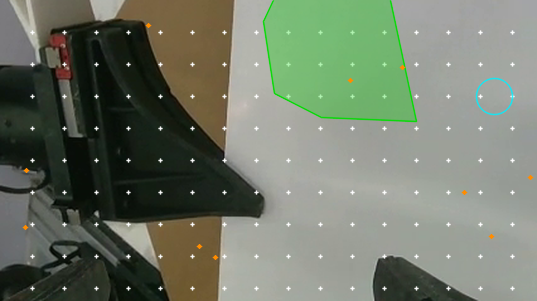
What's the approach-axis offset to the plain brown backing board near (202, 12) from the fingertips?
33.0cm
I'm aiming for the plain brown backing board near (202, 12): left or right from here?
Left
